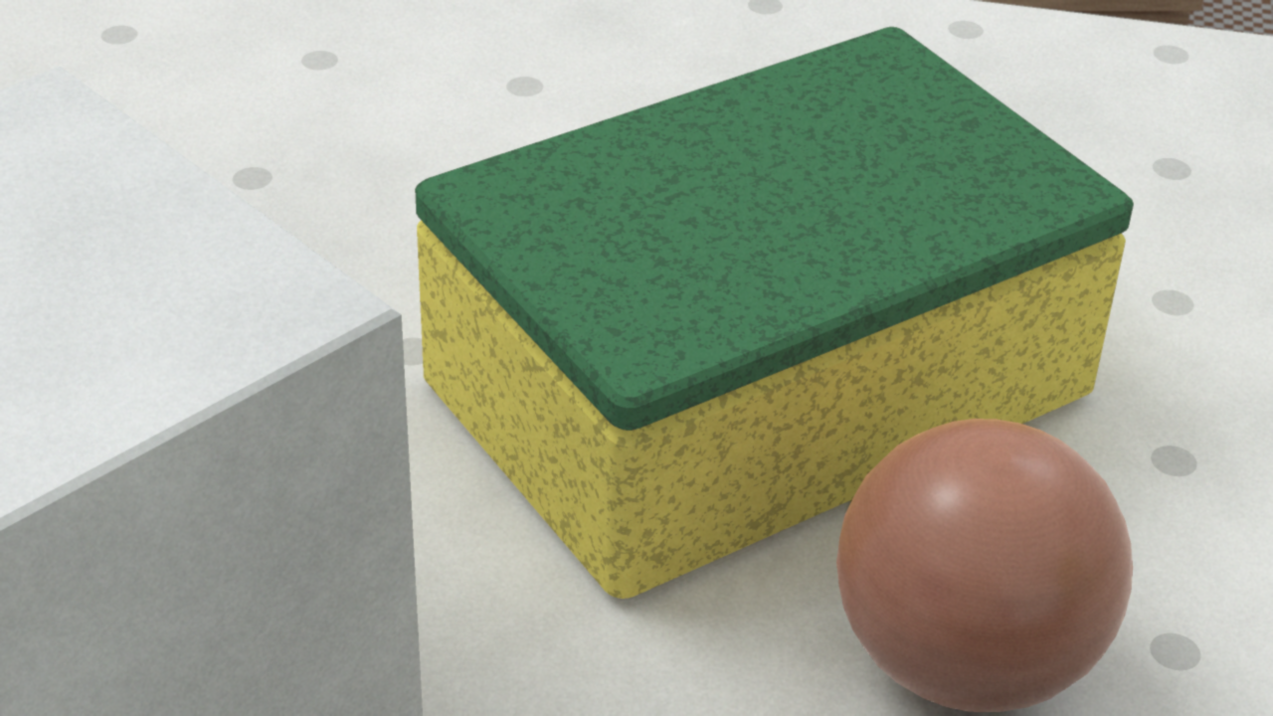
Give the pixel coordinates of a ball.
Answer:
(985, 565)

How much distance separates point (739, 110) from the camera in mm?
343

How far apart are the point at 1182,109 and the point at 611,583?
0.175m

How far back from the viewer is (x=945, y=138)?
338 millimetres

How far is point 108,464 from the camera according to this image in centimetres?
21.9

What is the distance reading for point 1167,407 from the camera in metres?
0.351

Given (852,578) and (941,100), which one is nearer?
(852,578)

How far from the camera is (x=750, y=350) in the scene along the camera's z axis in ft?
0.973

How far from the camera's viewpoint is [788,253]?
0.314 metres

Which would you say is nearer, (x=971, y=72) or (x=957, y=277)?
(x=957, y=277)

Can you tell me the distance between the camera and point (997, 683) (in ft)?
0.918

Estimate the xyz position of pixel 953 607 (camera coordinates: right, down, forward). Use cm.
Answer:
(4.1, 3.2, 27.5)

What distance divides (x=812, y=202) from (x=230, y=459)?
0.122 meters

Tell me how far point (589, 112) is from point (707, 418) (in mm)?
129

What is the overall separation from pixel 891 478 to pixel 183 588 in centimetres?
9.8

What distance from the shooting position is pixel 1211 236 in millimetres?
388

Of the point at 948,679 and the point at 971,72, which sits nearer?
the point at 948,679

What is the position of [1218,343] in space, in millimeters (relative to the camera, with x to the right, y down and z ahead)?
(99, -2, 364)
